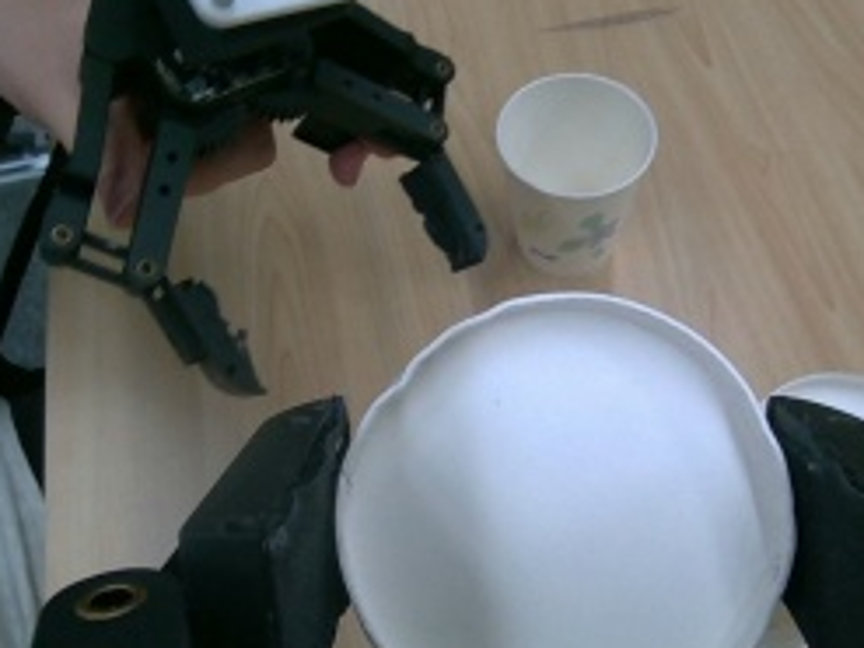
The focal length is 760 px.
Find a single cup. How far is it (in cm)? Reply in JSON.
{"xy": [578, 169], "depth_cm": 39.8}
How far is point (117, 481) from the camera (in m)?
0.37
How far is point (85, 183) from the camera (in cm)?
20.4
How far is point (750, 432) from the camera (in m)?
0.09
